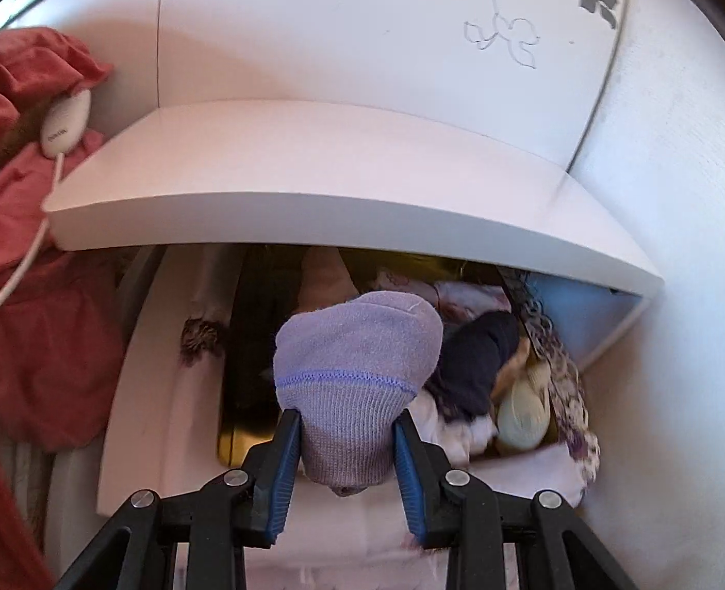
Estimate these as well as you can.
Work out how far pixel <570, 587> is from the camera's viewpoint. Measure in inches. 1.6
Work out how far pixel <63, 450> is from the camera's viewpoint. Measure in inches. 9.1
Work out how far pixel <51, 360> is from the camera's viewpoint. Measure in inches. 8.7
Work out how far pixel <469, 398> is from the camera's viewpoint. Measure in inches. 10.5
